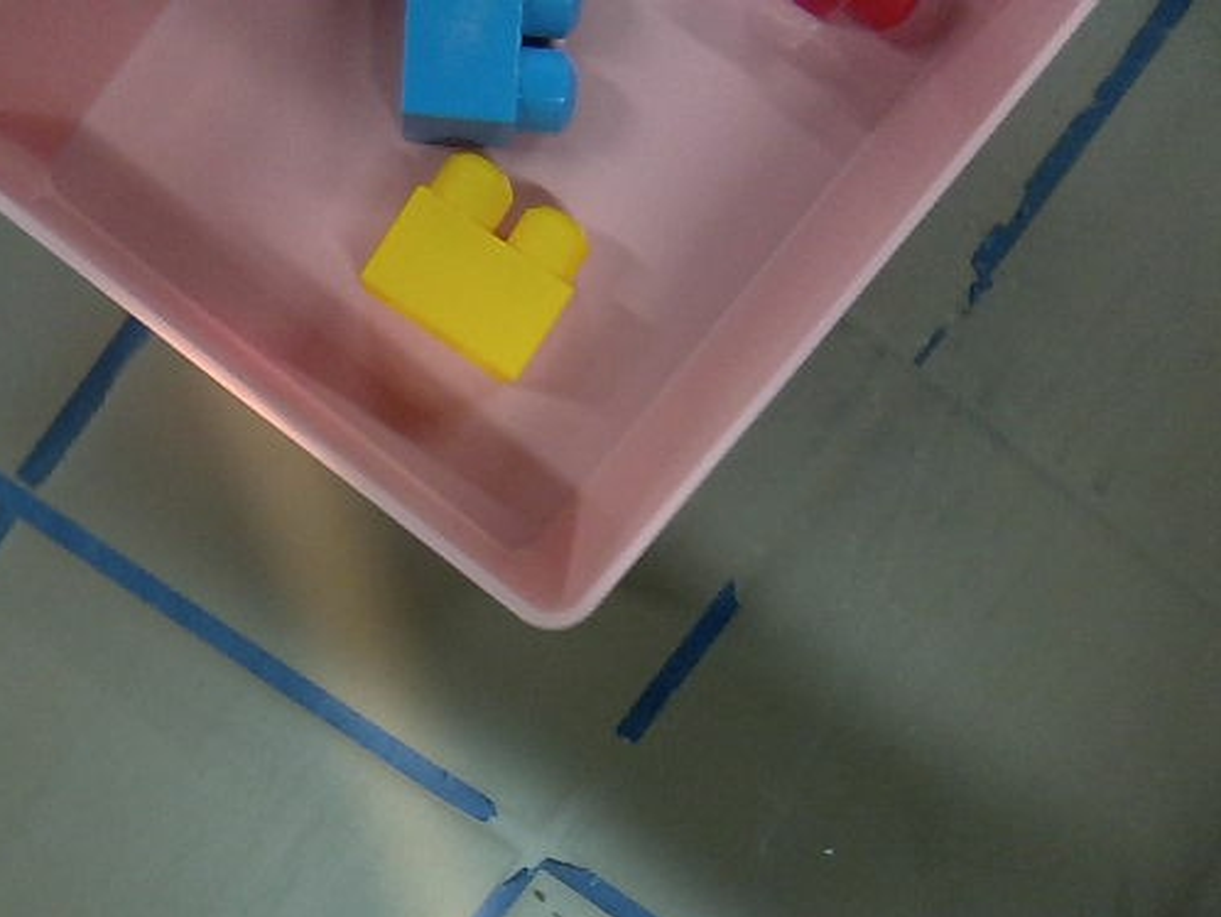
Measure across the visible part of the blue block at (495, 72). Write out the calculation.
Actual size ≈ 5.7 cm
Endpoints: (405, 72), (574, 72)
Size in pixels = 574 - 405 = 169 px
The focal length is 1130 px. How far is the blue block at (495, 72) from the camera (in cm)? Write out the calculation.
Distance from the camera = focal length * actual size / size in pixels = 1130 * 5.7 / 169 = 38.1 cm
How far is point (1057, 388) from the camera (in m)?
0.445
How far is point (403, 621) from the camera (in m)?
0.437
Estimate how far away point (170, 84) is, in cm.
39.9
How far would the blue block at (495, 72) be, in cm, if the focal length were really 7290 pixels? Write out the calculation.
Distance from the camera = focal length * actual size / size in pixels = 7290 * 5.7 / 169 = 245.9 cm
